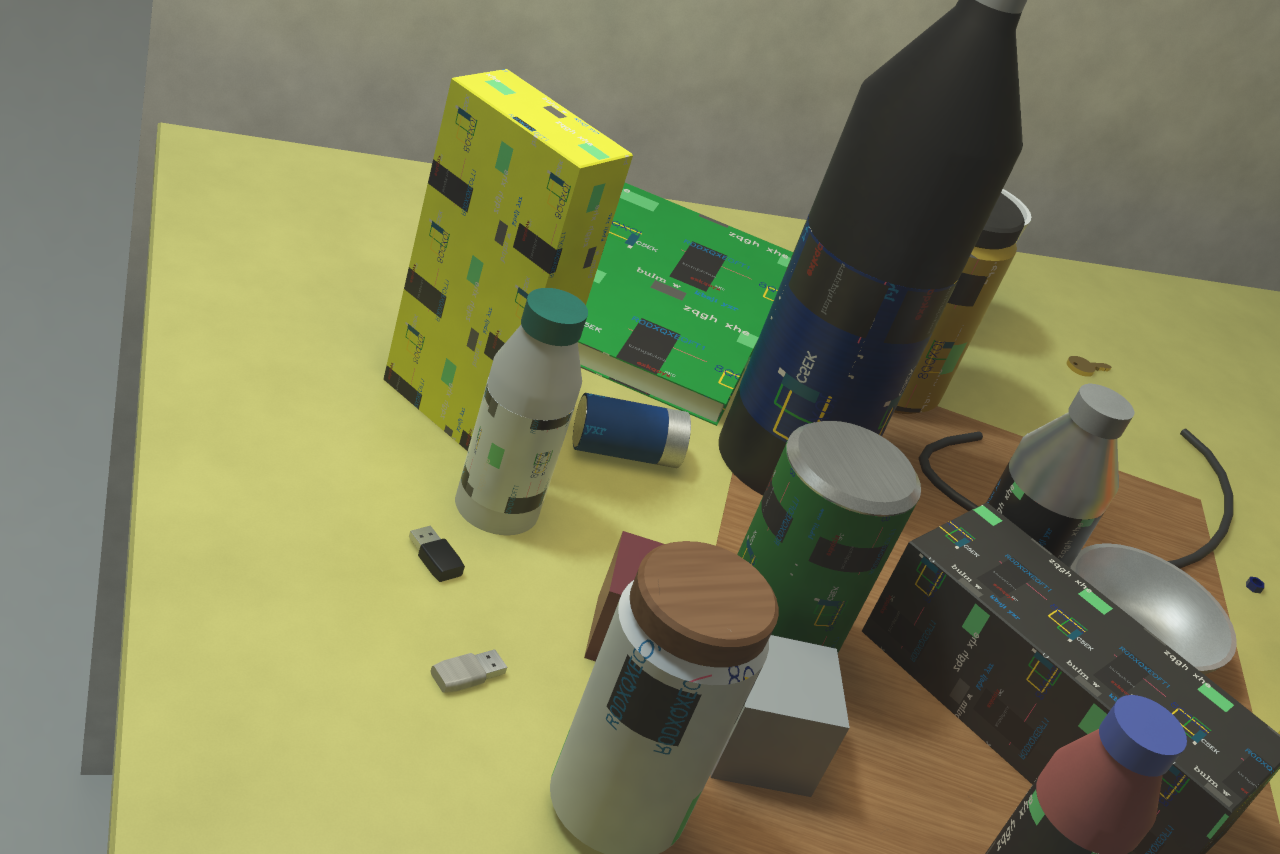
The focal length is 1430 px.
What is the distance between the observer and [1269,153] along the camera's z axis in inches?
52.89

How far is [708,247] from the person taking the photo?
3.343 ft

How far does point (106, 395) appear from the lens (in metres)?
2.008

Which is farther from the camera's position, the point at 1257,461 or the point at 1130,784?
the point at 1257,461

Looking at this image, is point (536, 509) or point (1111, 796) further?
point (536, 509)

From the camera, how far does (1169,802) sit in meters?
0.652

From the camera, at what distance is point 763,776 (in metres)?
0.648

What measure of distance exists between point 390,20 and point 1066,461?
617 millimetres

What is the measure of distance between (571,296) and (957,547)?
23.3 centimetres

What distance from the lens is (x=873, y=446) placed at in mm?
676

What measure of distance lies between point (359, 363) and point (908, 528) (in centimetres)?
33.4

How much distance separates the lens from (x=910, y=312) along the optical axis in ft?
2.475

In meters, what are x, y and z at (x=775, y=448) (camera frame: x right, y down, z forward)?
(0.077, 0.012, 0.812)

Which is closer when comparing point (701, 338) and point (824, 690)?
point (824, 690)

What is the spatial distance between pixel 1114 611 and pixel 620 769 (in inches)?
11.70

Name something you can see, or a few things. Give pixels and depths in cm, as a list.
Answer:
- can (829,526): 64.6 cm
- battery (631,430): 80.0 cm

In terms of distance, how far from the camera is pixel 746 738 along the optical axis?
63.3 cm

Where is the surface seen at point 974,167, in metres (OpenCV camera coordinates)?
(0.164, -0.127, 0.704)
